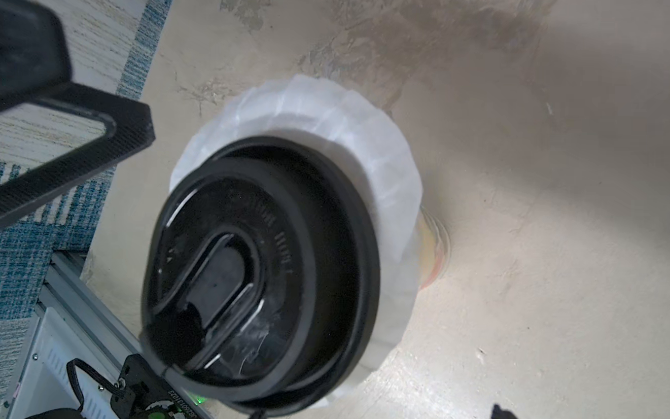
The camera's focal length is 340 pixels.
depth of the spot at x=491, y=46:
26.5 centimeters
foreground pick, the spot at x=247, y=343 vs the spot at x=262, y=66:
the spot at x=247, y=343
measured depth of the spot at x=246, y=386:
10.0 centimeters
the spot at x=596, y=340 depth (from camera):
20.1 centimeters
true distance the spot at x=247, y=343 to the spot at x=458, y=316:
19.5 centimeters
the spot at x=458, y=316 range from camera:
25.0 centimeters
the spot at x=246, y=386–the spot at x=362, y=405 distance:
21.6 centimeters
